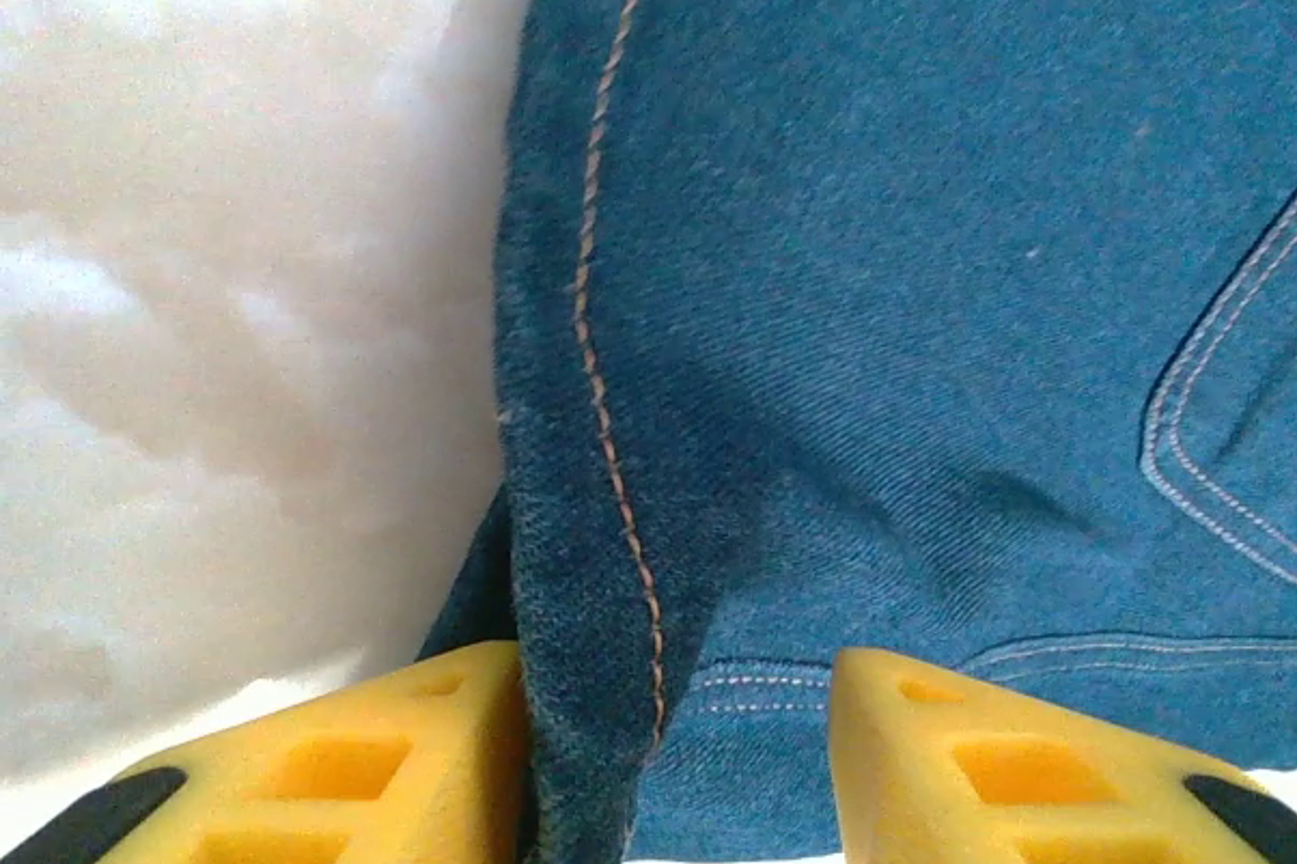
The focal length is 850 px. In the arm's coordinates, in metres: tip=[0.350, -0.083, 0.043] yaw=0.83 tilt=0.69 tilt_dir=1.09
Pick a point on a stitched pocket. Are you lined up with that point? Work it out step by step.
Stitched pocket: at (1261, 423)
Going straight down, the gripper lands at: (661, 670)
Gap right in the image ≈ 0.178 m
Gap up in the image ≈ -0.008 m (as if seen from straight overhead; perspective puts the point's pixel above the landing spot)
Image right, in the arm's axes = (cos(yaw), sin(yaw)) = (cos(0.83), sin(0.83)) = (0.675, 0.738)
Image up, in the arm's axes = (-sin(yaw), cos(yaw)) = (-0.738, 0.675)
Move = gap right × image right + gap up × image up = 0.178 × (0.675, 0.738) + (-0.008) × (-0.738, 0.675) = (0.126, 0.126) m
New position = tip + move = (0.350, -0.083) + (0.126, 0.126) = (0.476, 0.043) m
Distance to move = √(0.126² + 0.126²) = 0.178 m
Lined up (within 0.02 m)? 0.178 ≥ 0.02, so no
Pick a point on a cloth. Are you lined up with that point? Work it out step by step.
Cloth: at (940, 229)
Going straight down, the gripper lands at: (661, 670)
Gap right in the image ≈ 0.067 m
Gap up in the image ≈ 0.044 m
Image right, in the arm's axes = (cos(yaw), sin(yaw)) = (cos(0.83), sin(0.83)) = (0.675, 0.738)
Image up, in the arm's axes = (-sin(yaw), cos(yaw)) = (-0.738, 0.675)
Move = gap right × image right + gap up × image up = 0.067 × (0.675, 0.738) + 0.044 × (-0.738, 0.675) = (0.013, 0.079) m
New position = tip + move = (0.350, -0.083) + (0.013, 0.079) = (0.363, -0.004) m
Distance to move = √(0.013² + 0.079²) = 0.080 m
Lined up (within 0.02 m)? 0.080 ≥ 0.02, so no
